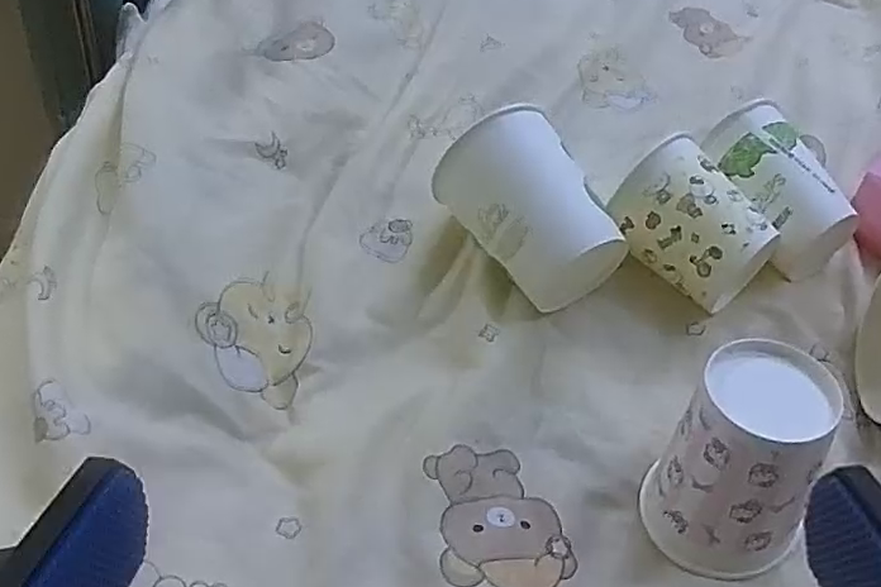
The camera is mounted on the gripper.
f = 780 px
How wide is the green-print cup at <690, 225> from the gripper's point of view? It measures about 3.0 inches.
How wide is the white cup at <514, 185> from the gripper's point of view? It measures about 2.3 inches.
Between the white cup at <514, 185> and the pink-print cup at <724, 494>, which is nearer the lens? The pink-print cup, by the look of it.
